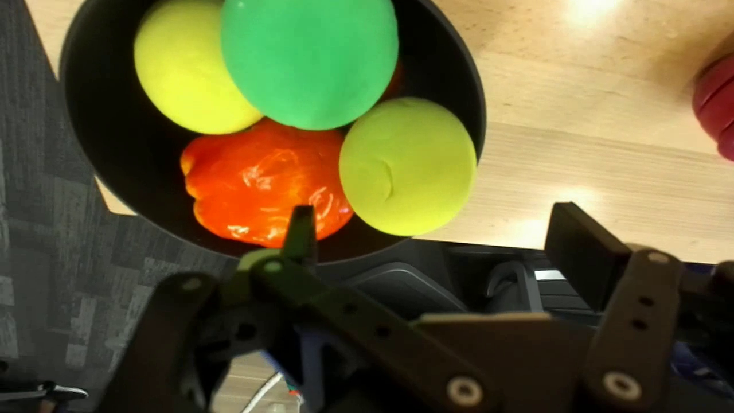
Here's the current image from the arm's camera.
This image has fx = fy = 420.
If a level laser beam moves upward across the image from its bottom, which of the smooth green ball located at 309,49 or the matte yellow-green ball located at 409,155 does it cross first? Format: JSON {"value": "the matte yellow-green ball"}
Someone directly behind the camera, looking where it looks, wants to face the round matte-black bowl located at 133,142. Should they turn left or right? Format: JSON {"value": "left"}
